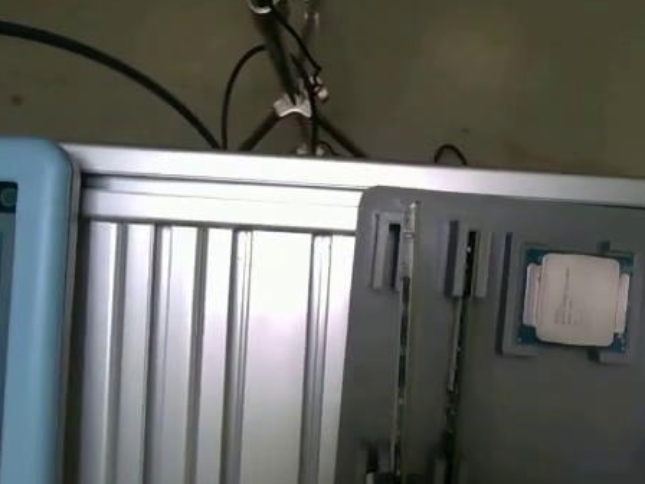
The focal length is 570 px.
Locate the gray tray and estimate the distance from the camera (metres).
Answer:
(572, 424), 0.265 metres

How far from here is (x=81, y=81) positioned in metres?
1.161

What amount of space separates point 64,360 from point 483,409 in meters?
0.196

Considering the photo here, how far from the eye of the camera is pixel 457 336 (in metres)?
0.259

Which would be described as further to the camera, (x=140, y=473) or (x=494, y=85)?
(x=494, y=85)

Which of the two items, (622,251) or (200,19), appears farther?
(200,19)

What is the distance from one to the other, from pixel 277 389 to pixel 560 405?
0.459 feet

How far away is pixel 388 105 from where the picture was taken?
44.81 inches

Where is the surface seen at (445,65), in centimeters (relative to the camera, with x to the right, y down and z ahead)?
(24.8, -35.3, 114.4)

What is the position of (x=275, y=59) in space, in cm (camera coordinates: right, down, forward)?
(-4.7, -18.5, 59.2)

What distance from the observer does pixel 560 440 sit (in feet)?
0.870

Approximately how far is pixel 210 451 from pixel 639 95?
3.854ft

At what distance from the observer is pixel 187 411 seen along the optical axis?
28.3 cm

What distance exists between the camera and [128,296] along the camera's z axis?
285mm

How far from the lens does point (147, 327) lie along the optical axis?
285 mm

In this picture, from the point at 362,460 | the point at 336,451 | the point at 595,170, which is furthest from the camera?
the point at 595,170

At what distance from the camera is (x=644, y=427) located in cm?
26.4

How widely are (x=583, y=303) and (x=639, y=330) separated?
0.039 m
